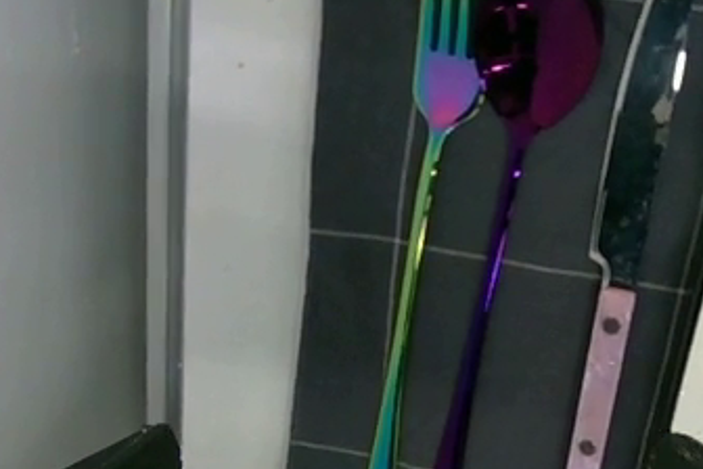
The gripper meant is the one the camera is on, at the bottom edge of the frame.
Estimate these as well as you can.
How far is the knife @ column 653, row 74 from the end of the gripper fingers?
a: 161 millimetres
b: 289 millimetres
a
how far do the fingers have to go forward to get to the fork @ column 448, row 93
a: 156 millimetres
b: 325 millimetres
a
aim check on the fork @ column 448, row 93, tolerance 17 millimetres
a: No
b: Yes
a
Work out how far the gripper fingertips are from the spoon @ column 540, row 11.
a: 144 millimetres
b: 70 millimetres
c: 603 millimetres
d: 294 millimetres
a
